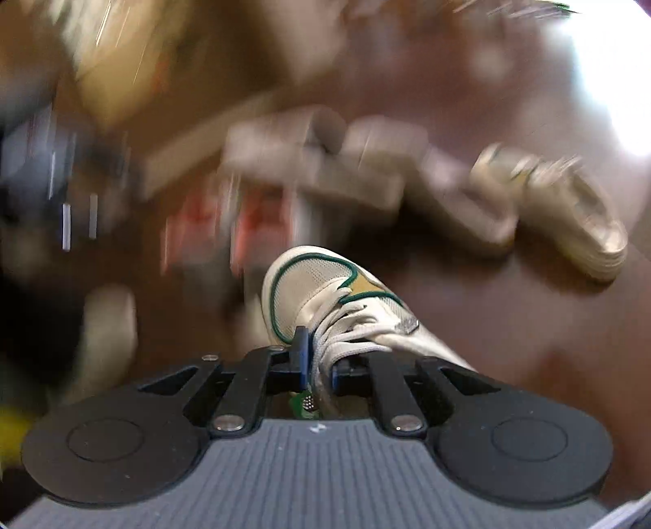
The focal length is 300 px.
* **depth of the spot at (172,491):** 0.037 m
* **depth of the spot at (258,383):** 0.073 m
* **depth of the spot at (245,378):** 0.075 m
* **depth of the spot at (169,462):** 0.044 m
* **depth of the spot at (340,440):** 0.054 m
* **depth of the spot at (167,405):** 0.059 m
